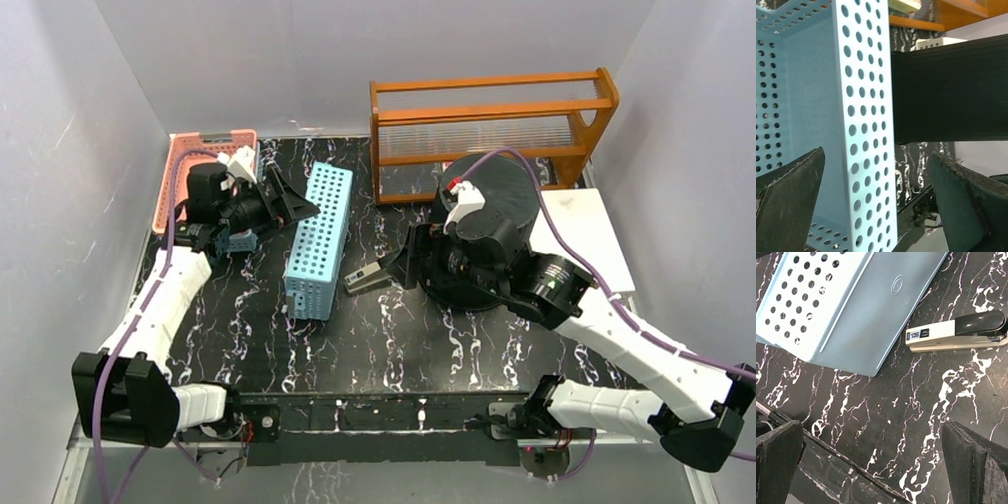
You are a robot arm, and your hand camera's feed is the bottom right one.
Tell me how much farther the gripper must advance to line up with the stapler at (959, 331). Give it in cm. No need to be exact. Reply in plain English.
Along where the gripper points, the separation between its tips and the stapler at (959, 331) is 20 cm.
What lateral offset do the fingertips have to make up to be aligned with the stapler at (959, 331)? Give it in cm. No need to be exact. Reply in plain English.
Compared with the fingertips, the stapler at (959, 331) sits off to the side by 11 cm to the right.
